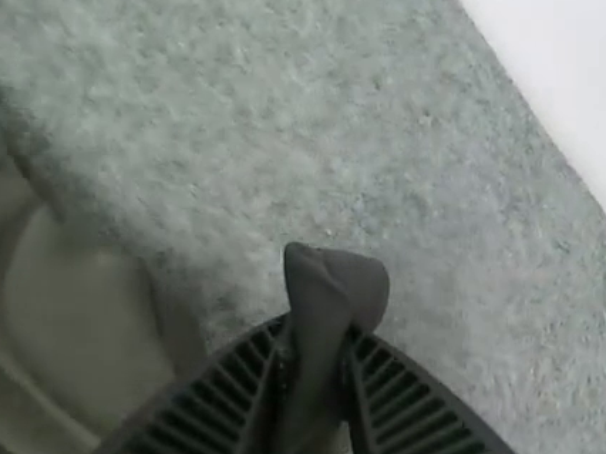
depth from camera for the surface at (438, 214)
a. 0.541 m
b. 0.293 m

b. 0.293 m

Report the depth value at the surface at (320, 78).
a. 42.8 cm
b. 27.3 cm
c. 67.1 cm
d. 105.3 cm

b. 27.3 cm

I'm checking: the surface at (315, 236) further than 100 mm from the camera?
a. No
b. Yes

b. Yes

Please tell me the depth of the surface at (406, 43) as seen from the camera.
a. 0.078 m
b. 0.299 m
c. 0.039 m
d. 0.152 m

b. 0.299 m

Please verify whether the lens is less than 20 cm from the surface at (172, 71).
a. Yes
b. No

b. No

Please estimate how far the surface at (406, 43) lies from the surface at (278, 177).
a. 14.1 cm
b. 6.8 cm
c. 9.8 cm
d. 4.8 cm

c. 9.8 cm

